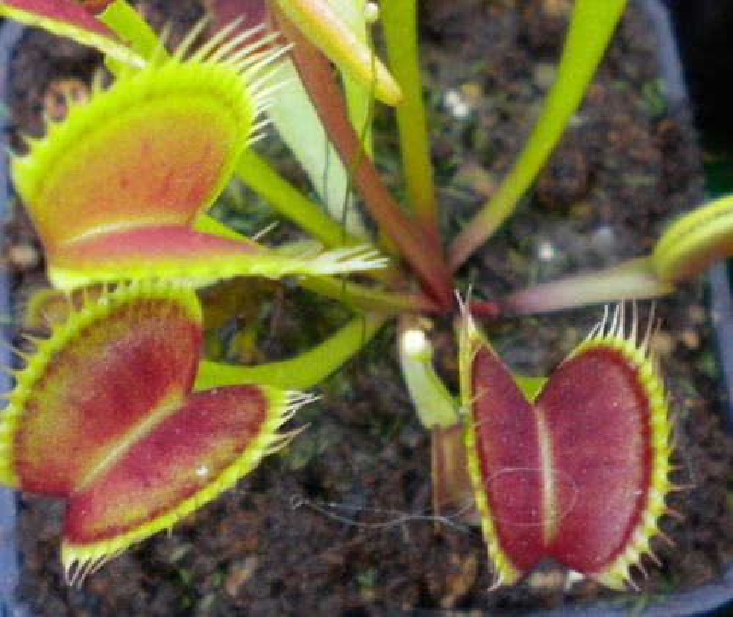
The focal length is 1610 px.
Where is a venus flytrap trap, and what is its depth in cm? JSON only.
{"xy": [569, 455], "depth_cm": 17.5}
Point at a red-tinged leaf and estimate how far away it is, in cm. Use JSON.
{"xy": [186, 258], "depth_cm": 14.1}
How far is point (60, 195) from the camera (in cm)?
14.3
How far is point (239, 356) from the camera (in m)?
0.22
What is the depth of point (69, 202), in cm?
14.4
